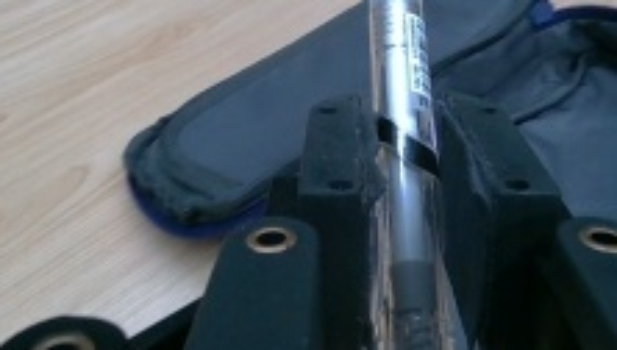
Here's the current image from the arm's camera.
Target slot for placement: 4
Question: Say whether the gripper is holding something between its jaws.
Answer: Yes, it is.

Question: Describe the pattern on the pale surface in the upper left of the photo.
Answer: Light wood grain

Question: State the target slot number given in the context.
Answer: Slot 4

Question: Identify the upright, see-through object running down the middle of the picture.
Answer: It is a clear plastic pen.

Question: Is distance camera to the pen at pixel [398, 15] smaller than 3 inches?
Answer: no

